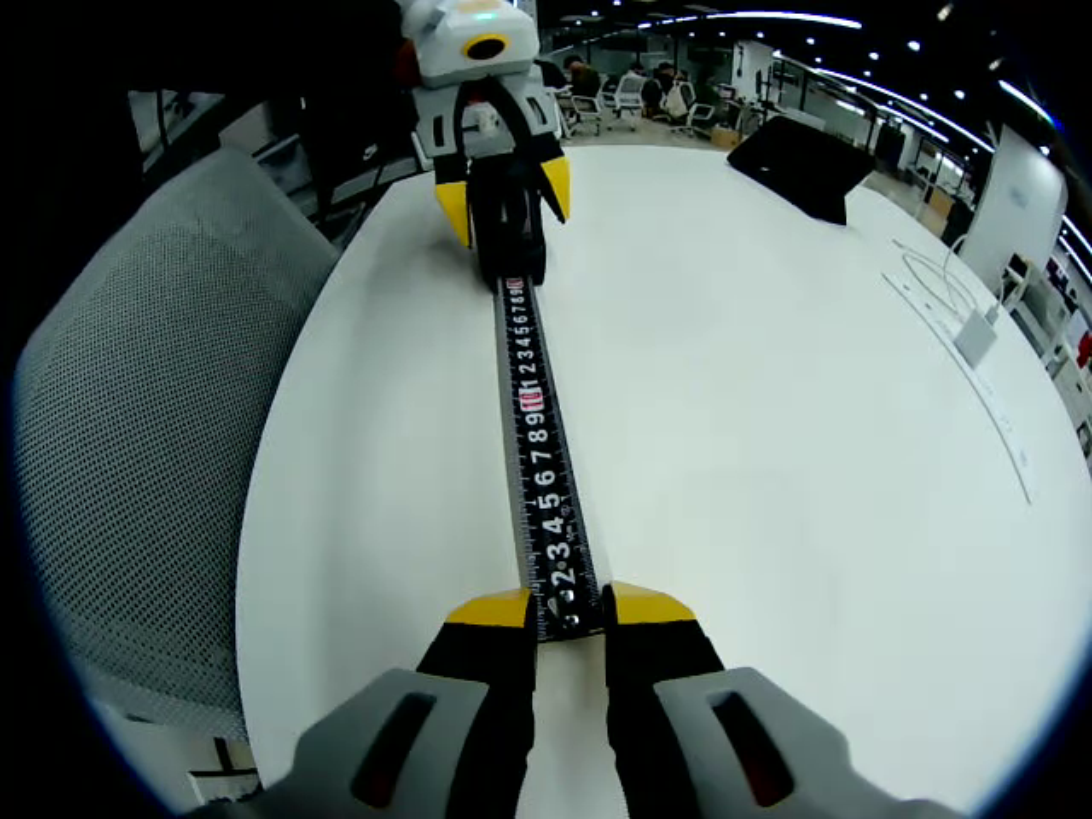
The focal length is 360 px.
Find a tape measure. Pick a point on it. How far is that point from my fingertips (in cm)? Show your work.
Where the fingertips would meet: pixel (568, 585), depth ≈ 12.5 cm
Tape measure: pixel (551, 536), depth ≈ 12.7 cm
Forward = object depth - fingertip depth = 12.7 - 12.5 = 0.2 cm
Right of the fingertips ≈ -0.6 cm
Down from the fingertips ≈ -1.9 cm
Total distance = sqrt(forward^2 + right^2 + down^2) = sqrt(0.2^2 + (-0.6)^2 + (-1.9)^2) = 2.0 cm
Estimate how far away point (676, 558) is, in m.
0.130
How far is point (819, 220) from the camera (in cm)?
32.6
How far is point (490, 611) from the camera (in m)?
0.085
